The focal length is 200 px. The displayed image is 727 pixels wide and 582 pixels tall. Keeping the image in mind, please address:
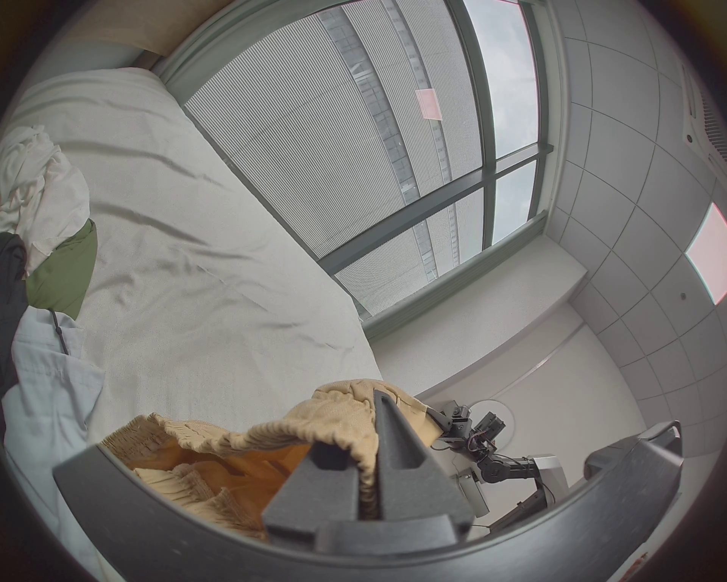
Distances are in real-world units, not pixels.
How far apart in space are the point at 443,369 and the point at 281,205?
6.512ft

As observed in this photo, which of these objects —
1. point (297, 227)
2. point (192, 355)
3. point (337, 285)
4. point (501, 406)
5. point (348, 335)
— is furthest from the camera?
point (501, 406)

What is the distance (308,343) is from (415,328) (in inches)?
65.89

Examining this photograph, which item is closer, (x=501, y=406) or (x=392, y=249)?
(x=392, y=249)

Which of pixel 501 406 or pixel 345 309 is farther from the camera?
pixel 501 406

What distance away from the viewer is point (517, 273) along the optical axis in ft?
6.277

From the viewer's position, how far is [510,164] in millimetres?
1264

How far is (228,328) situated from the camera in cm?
36.2

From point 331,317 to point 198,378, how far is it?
0.751 meters

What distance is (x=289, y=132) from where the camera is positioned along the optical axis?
83.3 cm

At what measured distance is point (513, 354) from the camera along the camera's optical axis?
206.8 centimetres

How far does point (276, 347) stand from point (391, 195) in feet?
4.200

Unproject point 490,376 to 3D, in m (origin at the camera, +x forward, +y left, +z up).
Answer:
(2.086, -1.622, -1.070)

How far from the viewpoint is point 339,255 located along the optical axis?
147.3 cm

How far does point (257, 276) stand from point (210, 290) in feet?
0.684

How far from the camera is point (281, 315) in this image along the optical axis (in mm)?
586

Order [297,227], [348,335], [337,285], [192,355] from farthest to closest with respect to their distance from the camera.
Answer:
[337,285], [297,227], [348,335], [192,355]

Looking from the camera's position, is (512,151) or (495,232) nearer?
(512,151)

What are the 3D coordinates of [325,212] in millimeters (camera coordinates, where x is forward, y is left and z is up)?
(1264, 247, 531)

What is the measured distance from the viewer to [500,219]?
1.830m

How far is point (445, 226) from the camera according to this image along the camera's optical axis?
5.298 feet

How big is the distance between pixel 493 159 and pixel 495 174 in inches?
6.57

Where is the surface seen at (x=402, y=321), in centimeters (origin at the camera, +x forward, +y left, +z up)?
(211.6, -44.3, -33.2)
